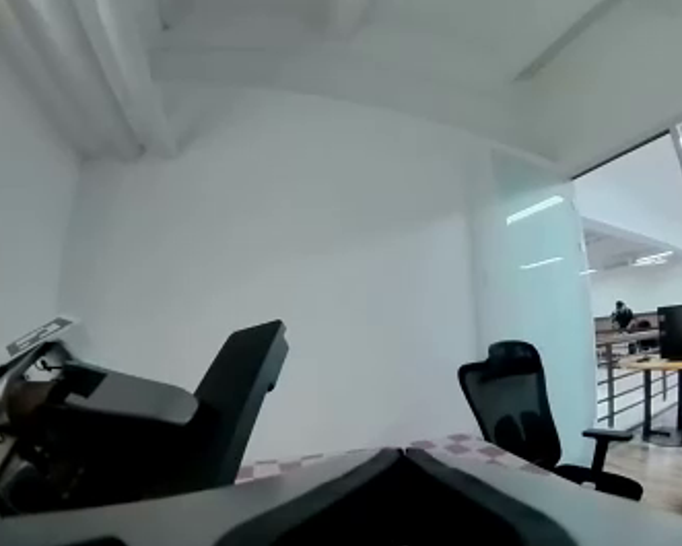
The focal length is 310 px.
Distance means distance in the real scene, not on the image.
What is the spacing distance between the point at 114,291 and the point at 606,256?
418.1 centimetres

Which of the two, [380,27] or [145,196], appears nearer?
[145,196]

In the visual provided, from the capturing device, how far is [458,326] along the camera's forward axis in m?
1.58

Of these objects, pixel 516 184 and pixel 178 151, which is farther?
pixel 516 184

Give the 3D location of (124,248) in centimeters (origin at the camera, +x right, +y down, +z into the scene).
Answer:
(-96.6, -11.7, 130.0)

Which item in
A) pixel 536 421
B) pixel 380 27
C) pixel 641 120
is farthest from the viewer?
pixel 380 27

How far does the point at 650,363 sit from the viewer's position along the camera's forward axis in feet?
5.67

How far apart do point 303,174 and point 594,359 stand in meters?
2.29

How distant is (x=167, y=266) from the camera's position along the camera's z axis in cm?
132.9

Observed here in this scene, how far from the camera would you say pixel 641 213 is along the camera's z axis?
2021 millimetres

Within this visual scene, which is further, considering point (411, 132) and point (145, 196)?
point (411, 132)

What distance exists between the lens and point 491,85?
1.98m

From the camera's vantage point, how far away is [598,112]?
158.5cm

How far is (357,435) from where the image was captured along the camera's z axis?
1365 mm

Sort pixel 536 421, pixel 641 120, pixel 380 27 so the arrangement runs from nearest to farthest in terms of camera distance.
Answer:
pixel 536 421
pixel 641 120
pixel 380 27

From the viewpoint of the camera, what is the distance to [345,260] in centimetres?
151.2

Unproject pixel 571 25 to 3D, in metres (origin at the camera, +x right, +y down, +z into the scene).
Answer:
(1.421, -1.688, 1.405)

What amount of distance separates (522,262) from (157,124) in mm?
2164

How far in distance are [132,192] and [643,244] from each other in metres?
4.06

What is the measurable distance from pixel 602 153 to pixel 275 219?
7.038 feet

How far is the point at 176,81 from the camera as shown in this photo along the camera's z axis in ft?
4.89

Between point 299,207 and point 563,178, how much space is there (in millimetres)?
1960

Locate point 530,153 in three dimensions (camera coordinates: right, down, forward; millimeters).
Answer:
(1357, -910, 1953)
